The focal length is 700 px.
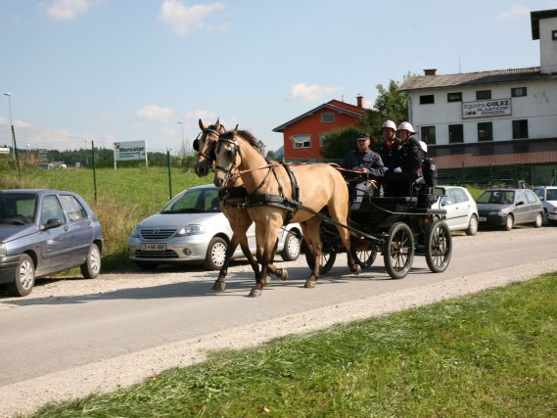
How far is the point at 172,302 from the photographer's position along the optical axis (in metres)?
9.84

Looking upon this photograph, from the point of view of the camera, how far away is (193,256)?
13.8 meters

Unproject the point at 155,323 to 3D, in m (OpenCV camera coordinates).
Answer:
(-1.46, 1.36, 8.29)

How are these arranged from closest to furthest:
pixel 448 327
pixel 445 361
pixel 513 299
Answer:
1. pixel 445 361
2. pixel 448 327
3. pixel 513 299

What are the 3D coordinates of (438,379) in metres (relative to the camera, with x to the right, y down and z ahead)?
(1.20, 1.28, 5.25)

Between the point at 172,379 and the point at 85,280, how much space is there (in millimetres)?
8958

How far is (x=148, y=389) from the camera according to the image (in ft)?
16.1

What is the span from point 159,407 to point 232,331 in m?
3.11

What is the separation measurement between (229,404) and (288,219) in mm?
5868

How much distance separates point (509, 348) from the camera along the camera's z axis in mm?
6059

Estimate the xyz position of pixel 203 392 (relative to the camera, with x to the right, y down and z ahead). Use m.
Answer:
(-0.52, 1.26, 4.81)

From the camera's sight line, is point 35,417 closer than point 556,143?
Yes

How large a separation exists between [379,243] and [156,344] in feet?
17.7

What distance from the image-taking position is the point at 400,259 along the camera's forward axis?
12625 mm

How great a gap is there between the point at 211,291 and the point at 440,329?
486cm

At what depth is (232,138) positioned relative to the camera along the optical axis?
9.81m

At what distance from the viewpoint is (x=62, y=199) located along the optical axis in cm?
1332

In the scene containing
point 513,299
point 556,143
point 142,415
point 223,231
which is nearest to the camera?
point 142,415

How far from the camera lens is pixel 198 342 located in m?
7.08

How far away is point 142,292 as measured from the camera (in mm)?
11203

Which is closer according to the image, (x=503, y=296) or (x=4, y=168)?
(x=503, y=296)

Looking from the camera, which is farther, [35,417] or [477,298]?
[477,298]

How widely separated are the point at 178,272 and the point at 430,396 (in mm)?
9893
